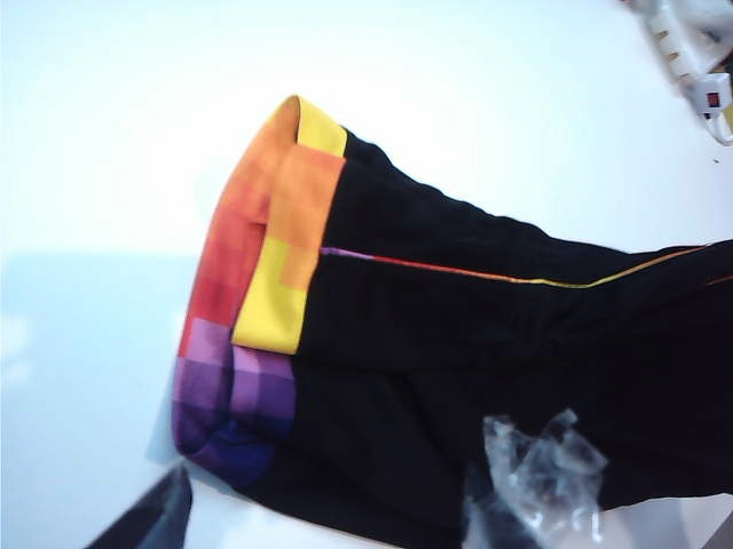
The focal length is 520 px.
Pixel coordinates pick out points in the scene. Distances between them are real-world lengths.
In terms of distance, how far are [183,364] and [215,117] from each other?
13.5 centimetres

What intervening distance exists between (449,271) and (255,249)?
0.368 feet

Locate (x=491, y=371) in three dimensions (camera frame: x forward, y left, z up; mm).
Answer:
(312, -69, -57)

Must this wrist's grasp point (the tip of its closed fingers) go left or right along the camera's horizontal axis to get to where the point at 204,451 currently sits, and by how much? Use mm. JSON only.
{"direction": "left", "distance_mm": 64}

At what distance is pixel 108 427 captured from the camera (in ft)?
0.710

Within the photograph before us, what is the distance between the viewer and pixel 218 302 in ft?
0.800

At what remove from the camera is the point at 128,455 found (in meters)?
0.218

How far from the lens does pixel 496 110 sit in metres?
0.440

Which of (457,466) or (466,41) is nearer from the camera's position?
(457,466)

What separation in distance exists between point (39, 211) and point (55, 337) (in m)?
0.055

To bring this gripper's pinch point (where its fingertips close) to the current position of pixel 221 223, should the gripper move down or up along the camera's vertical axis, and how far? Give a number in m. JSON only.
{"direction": "up", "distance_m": 0.063}

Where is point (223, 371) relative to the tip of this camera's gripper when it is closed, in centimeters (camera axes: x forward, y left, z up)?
(14.2, 6.0, -0.5)

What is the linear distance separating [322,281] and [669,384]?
0.211 meters

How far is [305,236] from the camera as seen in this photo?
0.876 ft

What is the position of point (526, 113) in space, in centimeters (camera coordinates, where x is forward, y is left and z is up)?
(46.6, -13.4, 14.5)

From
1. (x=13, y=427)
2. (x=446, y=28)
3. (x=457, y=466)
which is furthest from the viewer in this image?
(x=446, y=28)

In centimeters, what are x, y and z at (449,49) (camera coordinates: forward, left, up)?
(42.2, -5.9, 18.3)

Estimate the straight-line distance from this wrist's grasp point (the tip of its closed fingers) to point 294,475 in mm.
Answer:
164

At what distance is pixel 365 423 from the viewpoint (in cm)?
26.3

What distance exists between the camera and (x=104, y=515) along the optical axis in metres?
0.208

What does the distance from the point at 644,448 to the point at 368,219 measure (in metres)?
0.214

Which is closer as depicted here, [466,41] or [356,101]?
[356,101]

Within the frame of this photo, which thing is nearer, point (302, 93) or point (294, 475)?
point (294, 475)

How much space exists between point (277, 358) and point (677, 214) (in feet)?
1.765

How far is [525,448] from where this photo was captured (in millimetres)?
315

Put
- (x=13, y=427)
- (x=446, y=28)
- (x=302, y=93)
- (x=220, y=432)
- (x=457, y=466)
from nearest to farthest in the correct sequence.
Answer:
(x=13, y=427) < (x=220, y=432) < (x=457, y=466) < (x=302, y=93) < (x=446, y=28)

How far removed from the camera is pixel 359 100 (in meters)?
0.349
